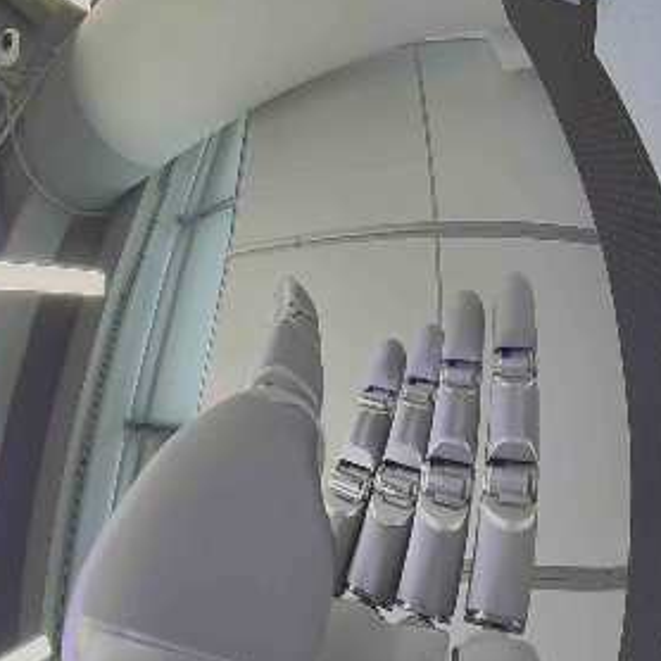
Operator: how far away is the spot at pixel <48, 422> from the camera in this shot
Give it in m. Round it.
Robot: The camera is 1.4 m from the spot at pixel <48, 422>.
Operator: distance from camera to the spot at pixel <60, 393>, in m? Round it.
Robot: The depth is 1.4 m.
Operator: What's the spatial distance between the spot at pixel <550, 543> and the spot at pixel <48, 422>, in m? Round it.
Robot: Looks like 2.4 m.
Operator: Please determine how far apart the spot at pixel <165, 155> and the spot at pixel <153, 383> are. Give it in m. Round it.
Robot: Just about 1.1 m.
